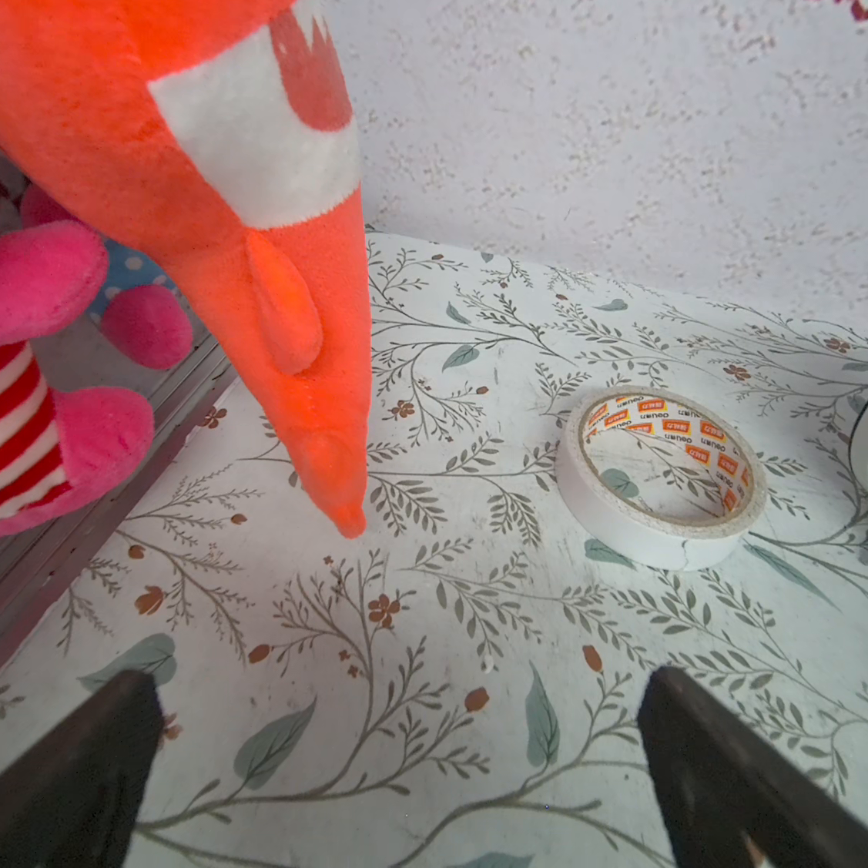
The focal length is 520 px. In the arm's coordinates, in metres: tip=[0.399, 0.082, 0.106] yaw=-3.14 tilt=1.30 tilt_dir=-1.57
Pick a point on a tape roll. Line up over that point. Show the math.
Tape roll: pixel (677, 523)
Going straight down, the gripper lands at: (406, 825)
Gap right in the image: about 0.115 m
Gap up in the image: about 0.095 m
Image right, in the arm's axes = (cos(yaw), sin(yaw)) = (cos(-3.14), sin(-3.14)) = (-1.000, -0.002)
Image up, in the arm's axes = (-sin(yaw), cos(yaw)) = (0.002, -1.000)
Move = gap right * image right + gap up * image up = 0.115 * (-1.000, -0.002) + 0.095 * (0.002, -1.000) = (-0.115, -0.095) m
Goal = tip + move = (0.399, 0.082) + (-0.115, -0.095) = (0.284, -0.013) m
Distance to move = sqrt((-0.115)^2 + (-0.095)^2) = 0.149 m
Already lined up (within 0.02 m)? 0.149 >= 0.02, so no
